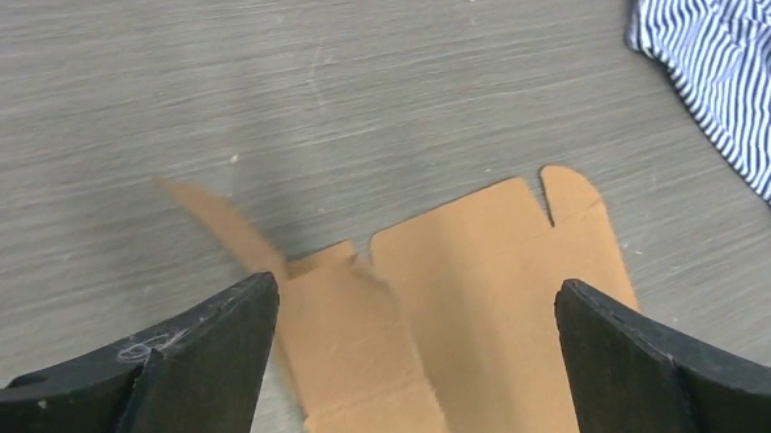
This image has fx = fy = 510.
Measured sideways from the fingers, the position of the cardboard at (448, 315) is 27 millimetres to the right.
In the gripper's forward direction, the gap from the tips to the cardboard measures 133 millimetres.
